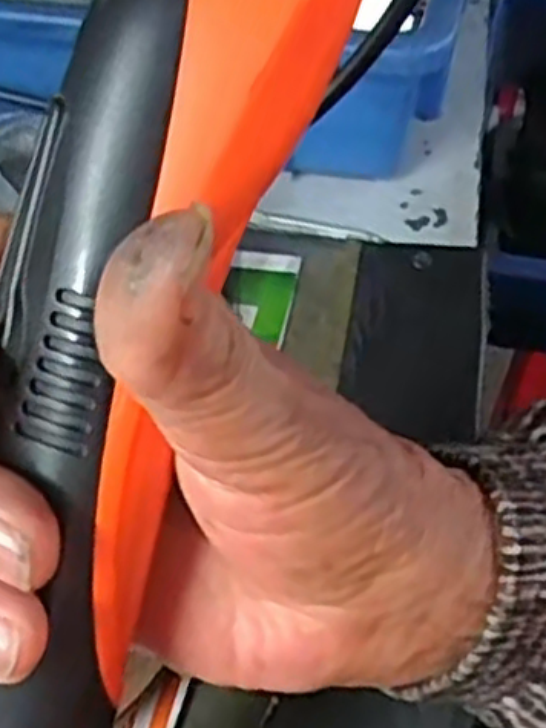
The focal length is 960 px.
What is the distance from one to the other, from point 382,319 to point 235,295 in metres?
0.06

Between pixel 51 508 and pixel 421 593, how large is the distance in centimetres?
7.7

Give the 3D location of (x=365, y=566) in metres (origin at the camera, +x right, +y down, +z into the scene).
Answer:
(0.017, 0.037, 0.178)

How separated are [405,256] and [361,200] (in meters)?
0.05

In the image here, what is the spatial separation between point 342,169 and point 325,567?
0.28 metres

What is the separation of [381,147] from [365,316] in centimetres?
9.5

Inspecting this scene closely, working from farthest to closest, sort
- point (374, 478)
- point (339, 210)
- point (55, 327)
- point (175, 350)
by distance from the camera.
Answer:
point (339, 210) → point (374, 478) → point (55, 327) → point (175, 350)

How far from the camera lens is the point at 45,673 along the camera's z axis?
0.17 meters

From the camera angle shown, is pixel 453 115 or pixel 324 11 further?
pixel 453 115

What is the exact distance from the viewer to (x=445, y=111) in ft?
1.47

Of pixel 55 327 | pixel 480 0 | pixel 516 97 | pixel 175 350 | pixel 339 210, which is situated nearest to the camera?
pixel 175 350

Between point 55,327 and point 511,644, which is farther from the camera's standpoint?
point 511,644

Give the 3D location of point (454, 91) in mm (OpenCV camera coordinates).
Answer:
(86, -130, 456)

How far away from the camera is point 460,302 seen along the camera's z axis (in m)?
0.36

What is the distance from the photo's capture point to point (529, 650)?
0.22 meters

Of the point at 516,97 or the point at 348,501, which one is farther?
the point at 516,97

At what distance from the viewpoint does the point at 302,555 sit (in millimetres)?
170

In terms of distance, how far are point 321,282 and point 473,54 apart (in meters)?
0.19

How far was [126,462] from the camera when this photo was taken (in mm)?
163

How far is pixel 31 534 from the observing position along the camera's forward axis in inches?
6.01

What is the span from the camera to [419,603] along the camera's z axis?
0.19 m

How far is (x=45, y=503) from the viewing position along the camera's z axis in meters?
0.16

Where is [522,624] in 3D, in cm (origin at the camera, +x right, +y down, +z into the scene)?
(5.4, 5.6, 21.2)
